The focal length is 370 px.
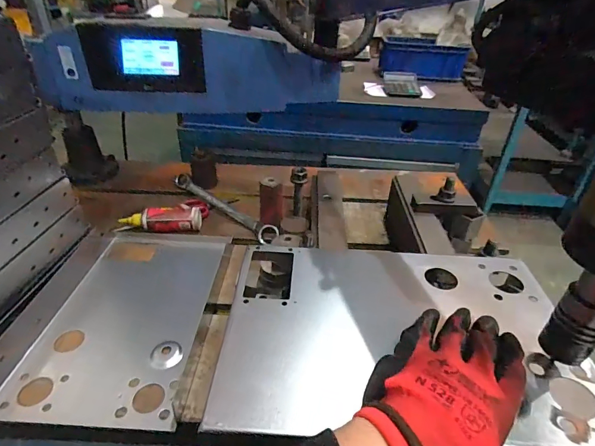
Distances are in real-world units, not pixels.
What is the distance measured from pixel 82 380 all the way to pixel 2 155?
0.862 ft

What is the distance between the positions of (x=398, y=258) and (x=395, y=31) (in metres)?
2.138

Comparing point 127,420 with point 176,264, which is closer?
point 127,420

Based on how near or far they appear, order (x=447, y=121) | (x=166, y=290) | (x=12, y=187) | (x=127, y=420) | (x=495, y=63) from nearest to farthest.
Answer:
1. (x=495, y=63)
2. (x=127, y=420)
3. (x=12, y=187)
4. (x=166, y=290)
5. (x=447, y=121)

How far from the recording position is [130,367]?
0.422 meters

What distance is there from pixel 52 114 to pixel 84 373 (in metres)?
0.521

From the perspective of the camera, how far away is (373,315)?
341mm

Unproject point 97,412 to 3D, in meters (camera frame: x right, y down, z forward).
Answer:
(-0.200, 0.191, 0.368)

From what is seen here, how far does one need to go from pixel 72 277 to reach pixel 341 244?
378mm

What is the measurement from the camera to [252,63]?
2.154 feet

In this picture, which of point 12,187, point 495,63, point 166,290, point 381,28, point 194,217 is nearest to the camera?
point 495,63

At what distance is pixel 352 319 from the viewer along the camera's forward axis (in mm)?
336

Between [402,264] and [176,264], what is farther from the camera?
[176,264]

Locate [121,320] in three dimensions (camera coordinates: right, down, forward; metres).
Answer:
(-0.229, 0.127, 0.476)

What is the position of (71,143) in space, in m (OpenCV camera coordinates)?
(-0.459, -0.161, 0.744)

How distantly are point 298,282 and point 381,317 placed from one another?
8.6 centimetres

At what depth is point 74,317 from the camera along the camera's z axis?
47.5cm

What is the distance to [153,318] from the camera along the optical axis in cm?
48.7

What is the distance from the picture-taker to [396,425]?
0.211 m

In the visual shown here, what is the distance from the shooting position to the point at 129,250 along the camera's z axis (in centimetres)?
57.5

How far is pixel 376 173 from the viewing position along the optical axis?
84.4cm

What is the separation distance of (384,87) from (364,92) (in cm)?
7.6

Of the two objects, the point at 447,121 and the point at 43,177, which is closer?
the point at 43,177
